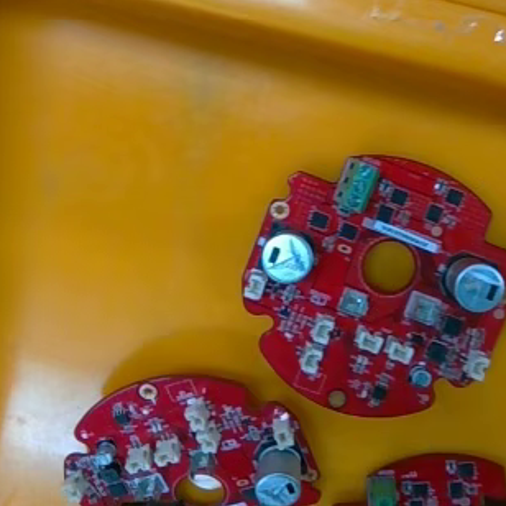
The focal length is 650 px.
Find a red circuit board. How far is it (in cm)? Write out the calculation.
Location: (143, 418)
Edge pixels: (77, 427), (314, 502)
Span in the image = √((314 − 77)² + (502 − 427)²) = 249 px
Actual span ≈ 9.3 cm
Depth = focal length × actual span / span in the image = 650 × 9.3 / 249 = 24.3 cm
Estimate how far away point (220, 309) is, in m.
0.235
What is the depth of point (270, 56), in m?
0.213
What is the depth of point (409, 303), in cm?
22.5
